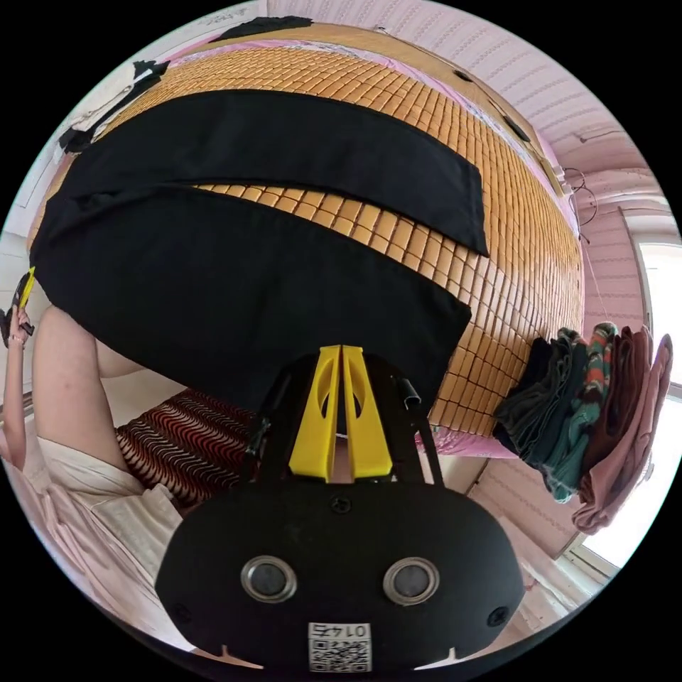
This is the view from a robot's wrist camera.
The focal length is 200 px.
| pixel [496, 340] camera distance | 25.2 cm. |
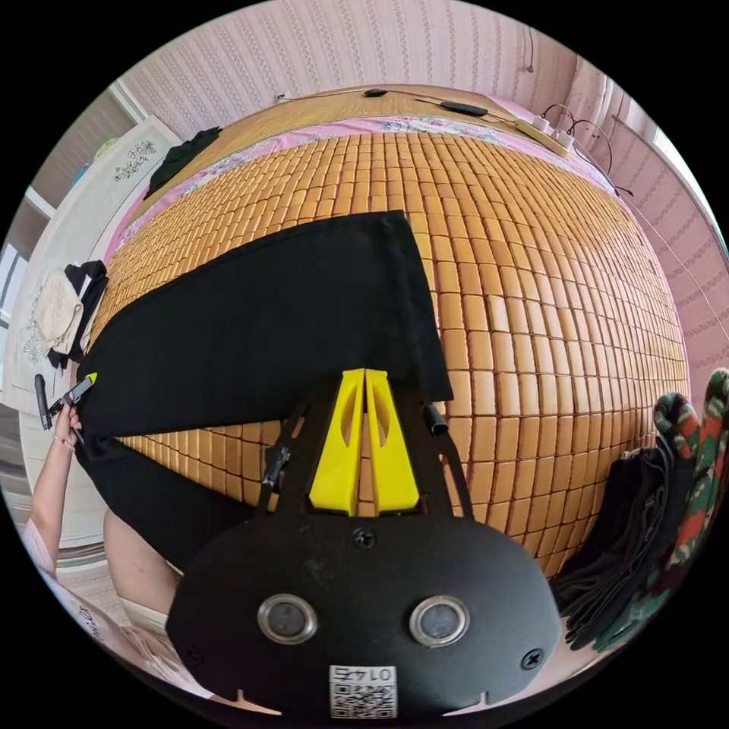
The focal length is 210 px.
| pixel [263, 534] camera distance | 4.2 cm. |
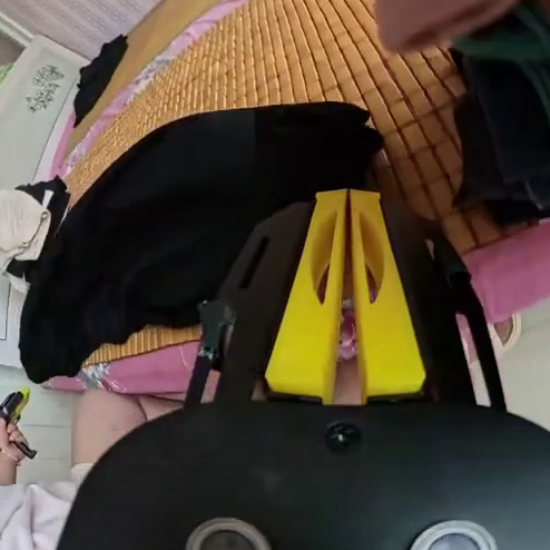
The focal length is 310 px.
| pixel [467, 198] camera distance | 21.6 cm. |
